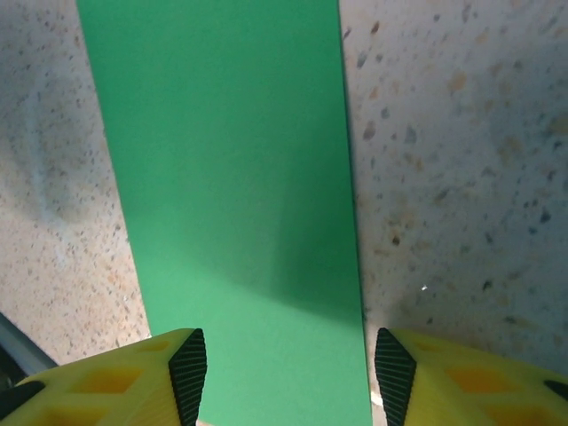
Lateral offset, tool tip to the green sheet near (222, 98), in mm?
left by 21
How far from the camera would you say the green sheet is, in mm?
105
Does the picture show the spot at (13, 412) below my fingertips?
yes
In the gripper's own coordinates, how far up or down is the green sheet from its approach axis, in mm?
up by 58
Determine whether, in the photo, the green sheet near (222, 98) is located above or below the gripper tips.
above
